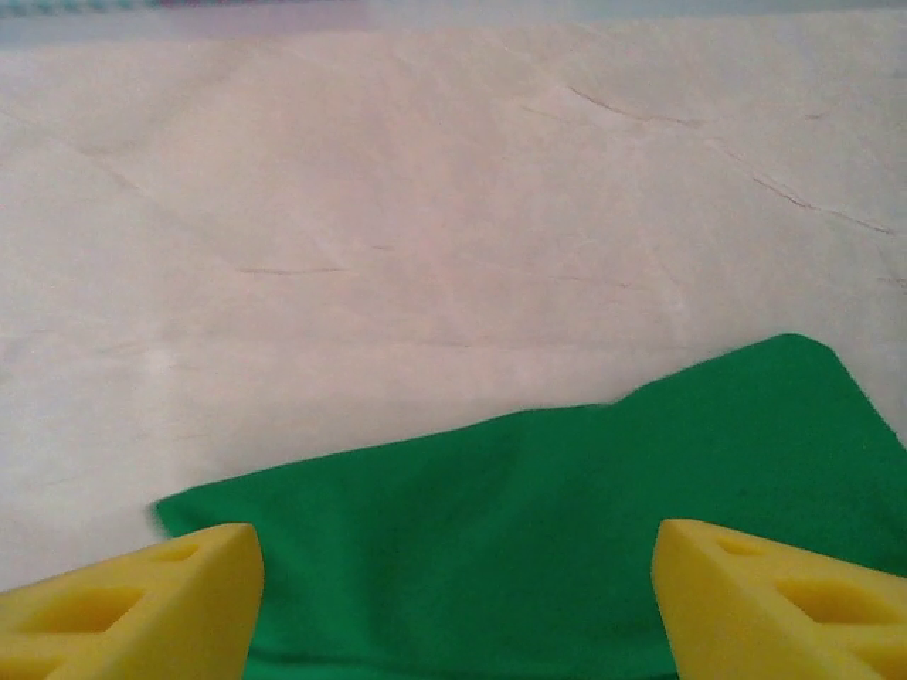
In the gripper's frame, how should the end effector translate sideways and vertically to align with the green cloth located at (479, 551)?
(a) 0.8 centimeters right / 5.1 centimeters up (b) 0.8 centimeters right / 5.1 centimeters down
b
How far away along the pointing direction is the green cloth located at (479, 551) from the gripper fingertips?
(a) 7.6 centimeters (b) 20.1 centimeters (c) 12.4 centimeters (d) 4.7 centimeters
d
